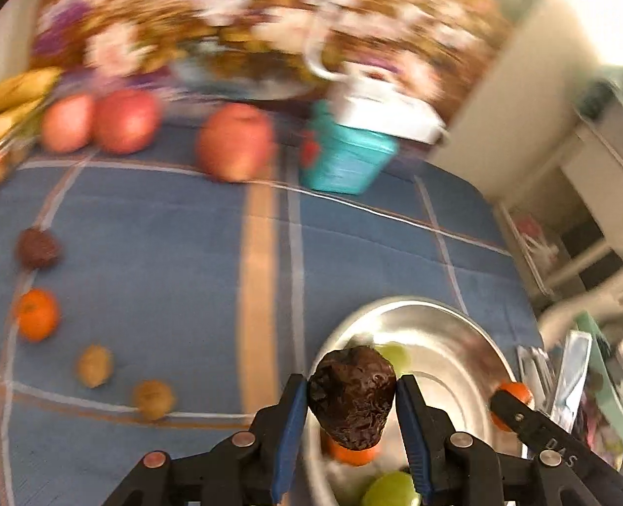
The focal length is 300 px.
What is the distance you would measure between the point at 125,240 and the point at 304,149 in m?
0.21

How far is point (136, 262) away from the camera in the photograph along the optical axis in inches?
8.16

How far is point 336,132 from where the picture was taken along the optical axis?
273 mm

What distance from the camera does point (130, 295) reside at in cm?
19.2

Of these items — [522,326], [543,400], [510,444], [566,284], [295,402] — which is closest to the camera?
[295,402]

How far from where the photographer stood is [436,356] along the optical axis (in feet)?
0.84

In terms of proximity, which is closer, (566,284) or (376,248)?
(376,248)

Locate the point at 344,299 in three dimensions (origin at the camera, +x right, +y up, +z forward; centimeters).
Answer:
(2.8, -3.9, 25.4)

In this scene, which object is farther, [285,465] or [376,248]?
[376,248]

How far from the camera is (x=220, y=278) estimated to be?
22.4cm

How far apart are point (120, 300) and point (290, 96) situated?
27.3 centimetres

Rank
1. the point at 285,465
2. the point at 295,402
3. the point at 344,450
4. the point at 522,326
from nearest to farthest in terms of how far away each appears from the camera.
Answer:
the point at 285,465 → the point at 295,402 → the point at 344,450 → the point at 522,326

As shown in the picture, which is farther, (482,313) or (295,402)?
(482,313)

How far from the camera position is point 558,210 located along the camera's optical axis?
21.90 inches

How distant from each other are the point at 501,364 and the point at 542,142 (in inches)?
17.29

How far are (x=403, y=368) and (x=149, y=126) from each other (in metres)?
0.32

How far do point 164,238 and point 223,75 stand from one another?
19.5 cm

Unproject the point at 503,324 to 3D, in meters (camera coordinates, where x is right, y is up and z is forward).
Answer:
(0.245, -0.085, 0.325)

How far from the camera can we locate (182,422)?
159 mm

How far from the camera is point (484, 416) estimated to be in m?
0.23

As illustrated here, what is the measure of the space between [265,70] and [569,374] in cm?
48.4

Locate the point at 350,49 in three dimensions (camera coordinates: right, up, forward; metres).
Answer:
(0.035, 0.230, 0.282)

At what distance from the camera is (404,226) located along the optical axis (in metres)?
0.35
